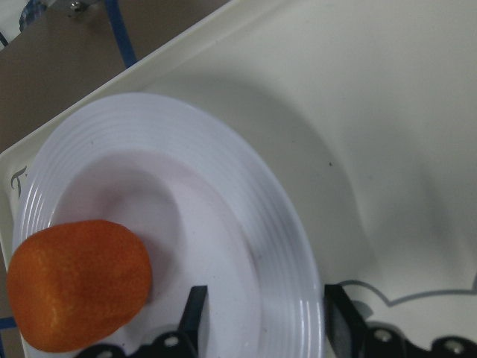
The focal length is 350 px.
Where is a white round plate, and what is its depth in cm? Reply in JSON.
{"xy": [144, 162], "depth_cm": 19.3}
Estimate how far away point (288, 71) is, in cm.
17.9
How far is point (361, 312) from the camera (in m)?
0.17
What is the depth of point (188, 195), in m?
0.20
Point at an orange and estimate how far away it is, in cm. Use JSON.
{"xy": [80, 276], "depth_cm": 17.3}
